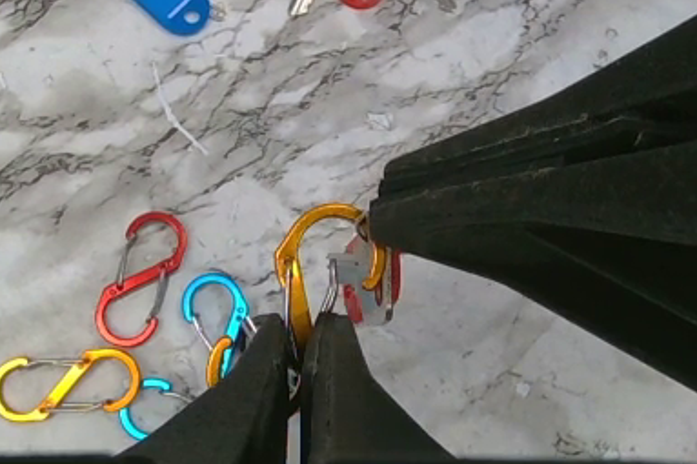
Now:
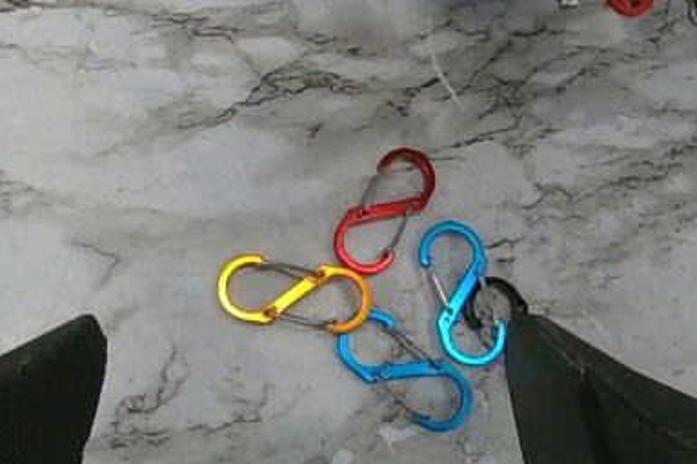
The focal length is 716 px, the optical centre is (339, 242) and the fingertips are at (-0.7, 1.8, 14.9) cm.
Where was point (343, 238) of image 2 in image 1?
[104, 316]
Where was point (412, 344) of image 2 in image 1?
[195, 398]
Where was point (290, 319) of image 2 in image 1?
[69, 407]
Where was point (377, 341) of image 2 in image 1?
[161, 403]
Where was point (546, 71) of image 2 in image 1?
[286, 90]
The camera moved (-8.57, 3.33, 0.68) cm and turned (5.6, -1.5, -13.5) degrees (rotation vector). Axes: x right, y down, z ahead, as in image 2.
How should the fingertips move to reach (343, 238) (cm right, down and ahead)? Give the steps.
Same point in image 1: (104, 316)
Lens distortion: small
Corrected for the turn = (104, 316) rotated by (-5.6, 1.5, 13.5) degrees = (103, 331)
Parallax in x = 103 − 343 = -240 px
Pixels from centre = 103 − 339 = -236 px
Depth = (focal length × move right − pixels from centre × move ahead) / parallax = (716 × (-8.57) − (-236) × 0.68) / (-240) = (-6136.12 − (-160.48)) / (-240) = -5975.64 / (-240) = 24.9 cm
Right of the camera = (x − centre x) × depth / focal length = (343 − 339) × 24.9 / 716 = 0.1 cm
Down from the camera = (y − centre y) × depth / focal length = (238 − 242) × 24.9 / 716 = -0.1 cm
Offset = (right, down, depth) − fingertips = (0.1, -0.1, 24.9) − (-0.7, 1.8, 14.9) = (0.8, -1.9, 10.0) cm
Is that point where the fingertips would close? no
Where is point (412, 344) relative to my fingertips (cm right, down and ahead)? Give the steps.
Same point in image 1: (195, 398)
Lens distortion: small
Corrected for the turn = (195, 398) rotated by (-5.6, 1.5, 13.5) degrees = (170, 434)
Parallax in x = 170 − 412 = -242 px
Pixels from centre = 170 − 339 = -169 px
Depth = (focal length × move right − pixels from centre × move ahead) / parallax = (716 × (-8.57) − (-169) × 0.68) / (-242) = (-6136.12 − (-114.92)) / (-242) = -6021.2 / (-242) = 24.9 cm
Right of the camera = (x − centre x) × depth / focal length = (412 − 339) × 24.9 / 716 = 2.5 cm
Down from the camera = (y − centre y) × depth / focal length = (344 − 242) × 24.9 / 716 = 3.5 cm
Offset = (right, down, depth) − fingertips = (2.5, 3.5, 24.9) − (-0.7, 1.8, 14.9) = (3.2, 1.7, 10.0) cm
Is that point where the fingertips would close? no
